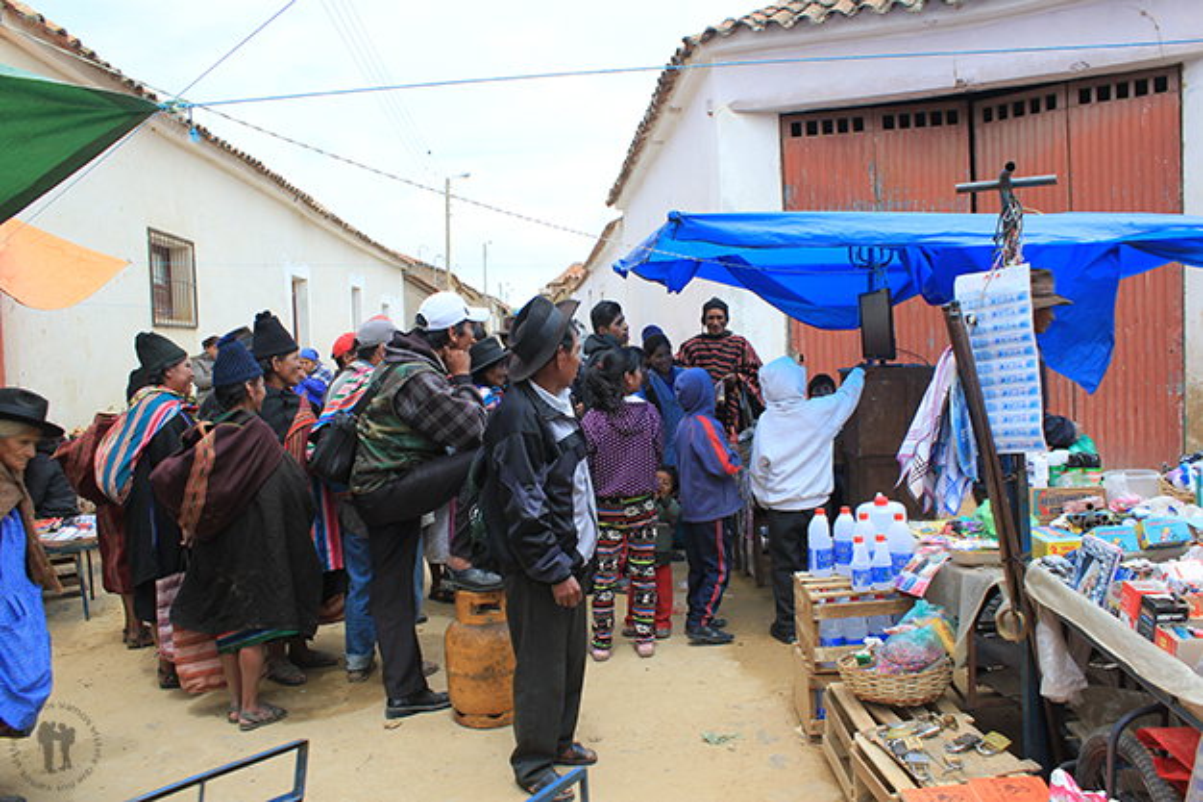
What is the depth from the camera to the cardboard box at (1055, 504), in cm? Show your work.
Edges: (1030, 507), (1105, 502)
Actual size parallel to the image plane ≈ 35.0 cm
Apparent size = √((1105 - 1030)² + (507 - 502)²) = 75 px
Focal length ≈ 760 px
Distance from the camera = focal length × actual size / apparent size = 760 × 35.0 / 75 = 354.7 cm
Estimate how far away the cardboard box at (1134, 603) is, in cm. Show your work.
Edges: (1121, 593), (1168, 593)
Actual size parallel to the image plane ≈ 14.5 cm
Apparent size = 1168 - 1121 = 47 px
Distance from the camera = focal length × actual size / apparent size = 760 × 14.5 / 47 = 234.5 cm
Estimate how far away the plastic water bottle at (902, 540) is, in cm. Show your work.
Edges: (896, 513), (904, 565)
Actual size parallel to the image plane ≈ 25.9 cm
Apparent size = √((904 - 896)² + (565 - 513)²) = 53 px
Distance from the camera = focal length × actual size / apparent size = 760 × 25.9 / 53 = 371.4 cm
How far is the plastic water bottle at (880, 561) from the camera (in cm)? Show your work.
Edges: (879, 533), (882, 590)
Actual size parallel to the image plane ≈ 26.5 cm
Apparent size = √((882 - 879)² + (590 - 533)²) = 57 px
Distance from the camera = focal length × actual size / apparent size = 760 × 26.5 / 57 = 353.3 cm
